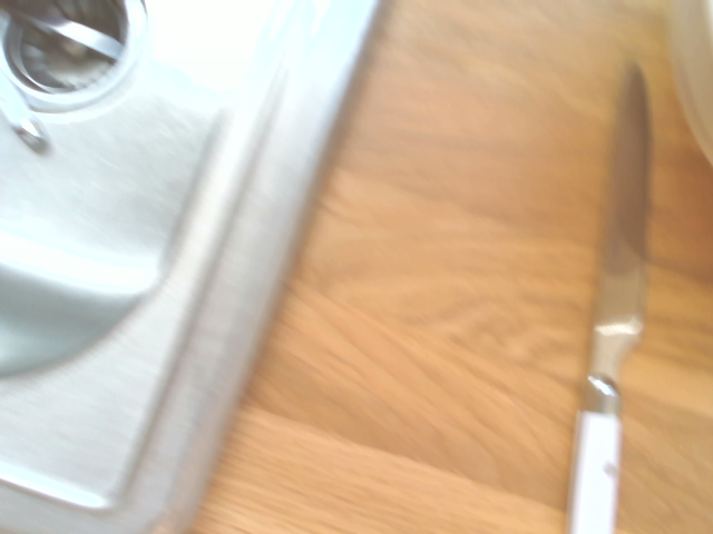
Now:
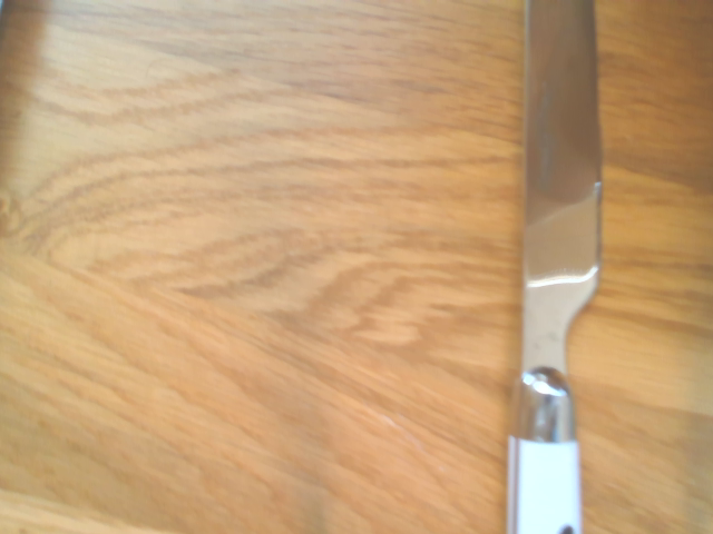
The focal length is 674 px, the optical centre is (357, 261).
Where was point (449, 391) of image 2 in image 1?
[545, 386]
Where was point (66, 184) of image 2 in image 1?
[342, 254]
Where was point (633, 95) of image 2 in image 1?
[666, 227]
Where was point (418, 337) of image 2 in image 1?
[529, 354]
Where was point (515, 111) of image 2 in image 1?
[595, 230]
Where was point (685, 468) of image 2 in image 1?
[680, 444]
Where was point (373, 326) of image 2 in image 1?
[504, 346]
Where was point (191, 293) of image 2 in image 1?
[403, 318]
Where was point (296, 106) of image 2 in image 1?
[470, 220]
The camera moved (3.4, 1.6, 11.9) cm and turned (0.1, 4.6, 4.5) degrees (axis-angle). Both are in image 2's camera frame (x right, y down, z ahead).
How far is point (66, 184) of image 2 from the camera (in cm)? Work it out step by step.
Match in image 1: (342, 254)
Lens distortion: small
With the camera's turn undone = (342, 254) rotated by (-0.1, -4.6, -4.5) degrees = (287, 258)
Disparity in x = 287 - 66 = 221 px
Pixels from centre = 287 - 357 = -70 px
Depth = (focal length * move right - pixels from centre * move ahead) / disparity = (674 * 3.4 - (-70) * 11.9) / 221 = (2291.6 - (-833)) / 221 = 3124.6 / 221 = 14.1 cm
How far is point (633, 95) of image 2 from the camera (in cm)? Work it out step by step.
Match in image 1: (666, 227)
Lens distortion: small
With the camera's turn undone = (666, 227) rotated by (-0.1, -4.6, -4.5) degrees = (599, 208)
Disparity in y = 208 - 95 = 113 px
Pixels from centre = 208 - 261 = -53 px
Depth = (focal length * move down - pixels from centre * move ahead) / disparity = (674 * 1.6 - (-53) * 11.9) / 113 = (1078.4 - (-630.7)) / 113 = 1709.1 / 113 = 15.1 cm
